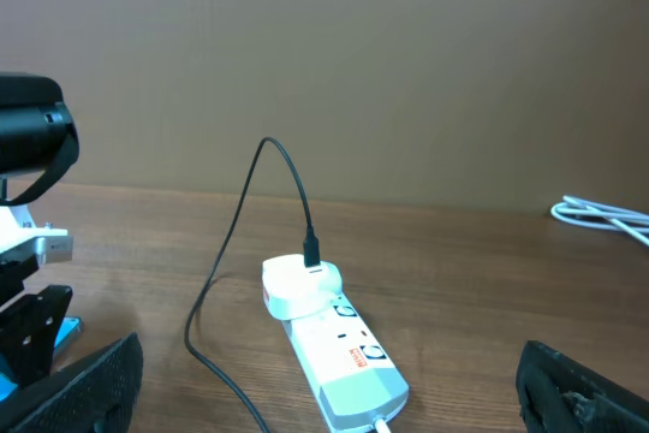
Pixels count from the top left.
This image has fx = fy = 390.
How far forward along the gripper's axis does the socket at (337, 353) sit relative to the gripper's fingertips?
About 6.5 inches
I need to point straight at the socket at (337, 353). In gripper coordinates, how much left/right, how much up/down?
0.2 inches to the right and 6.2 inches down
